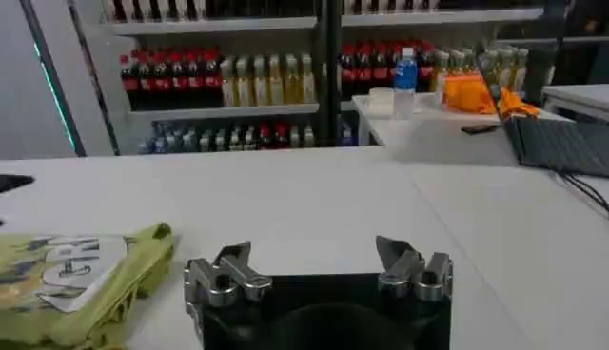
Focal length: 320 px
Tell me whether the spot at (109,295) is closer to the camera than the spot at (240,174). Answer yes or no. Yes
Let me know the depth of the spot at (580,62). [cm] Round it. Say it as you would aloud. Two hundred twenty-two centimetres
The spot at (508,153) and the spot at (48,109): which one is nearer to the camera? The spot at (508,153)
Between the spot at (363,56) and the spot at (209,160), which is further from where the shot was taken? The spot at (363,56)
